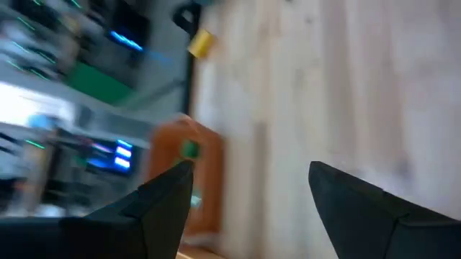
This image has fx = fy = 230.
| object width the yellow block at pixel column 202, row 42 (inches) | 1.7 |
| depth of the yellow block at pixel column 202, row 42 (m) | 0.537 |
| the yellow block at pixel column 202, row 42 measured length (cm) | 6.3 |
